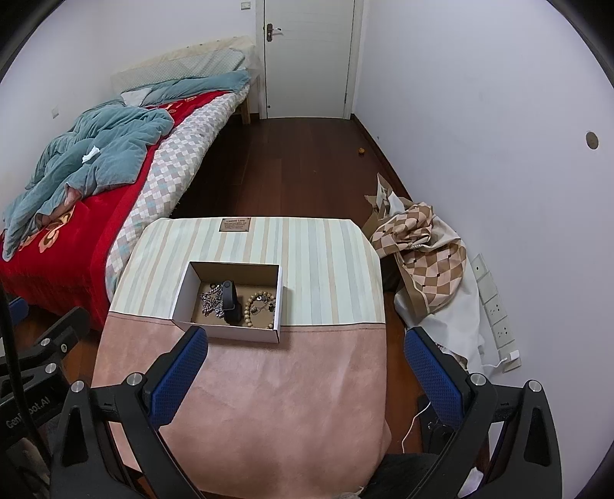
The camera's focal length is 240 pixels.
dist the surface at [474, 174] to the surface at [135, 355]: 1176 millimeters.
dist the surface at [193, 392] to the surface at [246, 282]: 238 millimeters.
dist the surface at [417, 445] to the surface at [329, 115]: 2710 millimeters.
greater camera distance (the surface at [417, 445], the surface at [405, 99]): The surface at [405, 99].
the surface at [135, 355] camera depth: 356 millimeters.
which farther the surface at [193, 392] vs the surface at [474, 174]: The surface at [474, 174].
